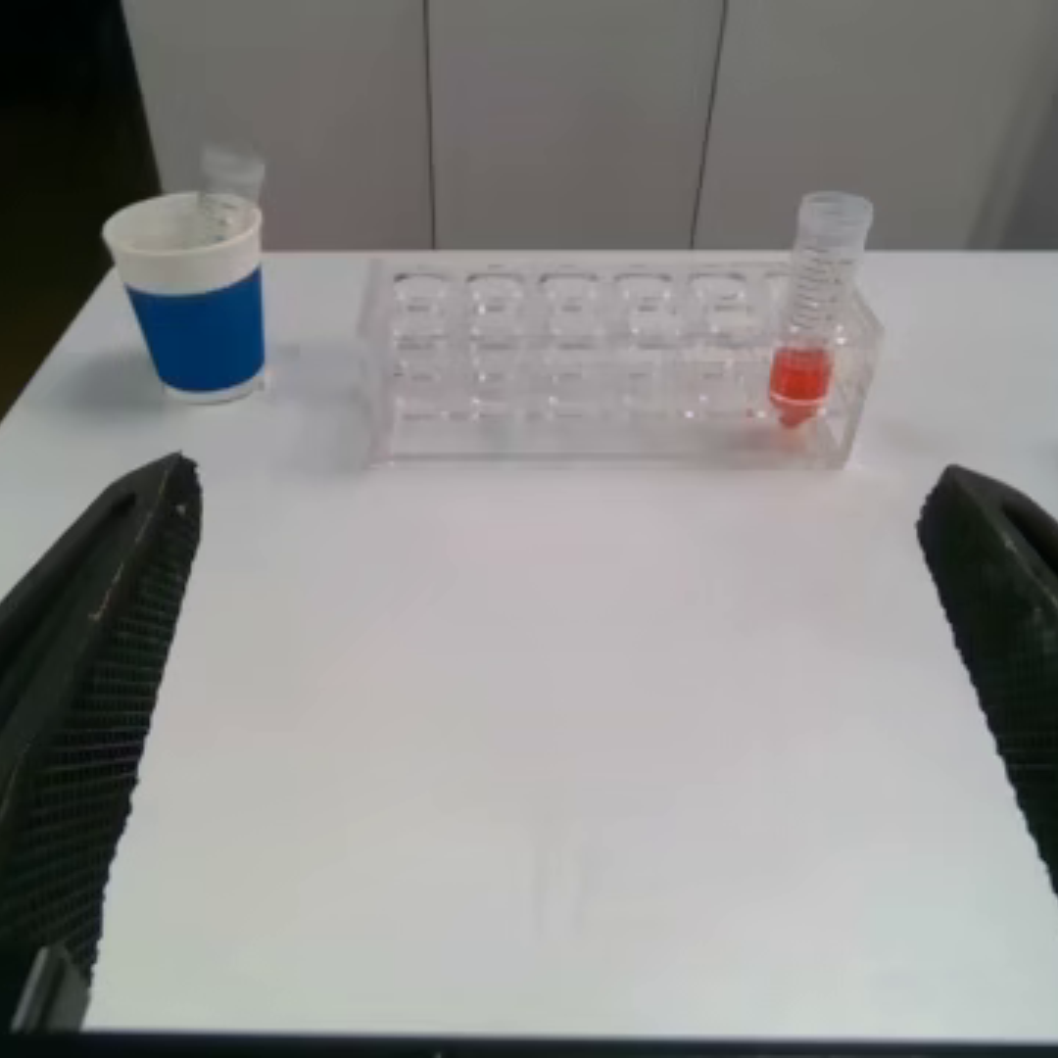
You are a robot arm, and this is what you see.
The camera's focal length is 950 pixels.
The distance between the lens and the blue-and-white paper cup at [183, 236] is 19.6 in.
Lengthwise, the blue-and-white paper cup at [183, 236] comes in at around 4.2 in.
The real width of the blue-and-white paper cup at [183, 236] is roughly 2.5 in.
